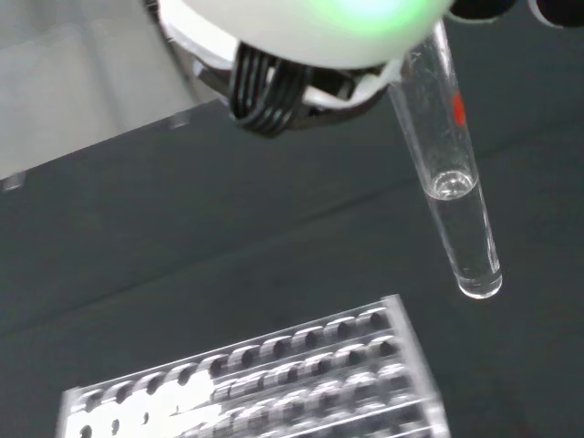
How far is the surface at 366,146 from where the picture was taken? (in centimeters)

~66 centimeters.

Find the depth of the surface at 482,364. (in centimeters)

~42 centimeters.

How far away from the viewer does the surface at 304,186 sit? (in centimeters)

~63 centimeters.

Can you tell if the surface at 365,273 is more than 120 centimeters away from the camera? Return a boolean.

False

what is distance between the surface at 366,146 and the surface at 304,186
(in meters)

~0.09 meters.

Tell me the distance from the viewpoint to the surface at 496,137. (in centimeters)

~61 centimeters.

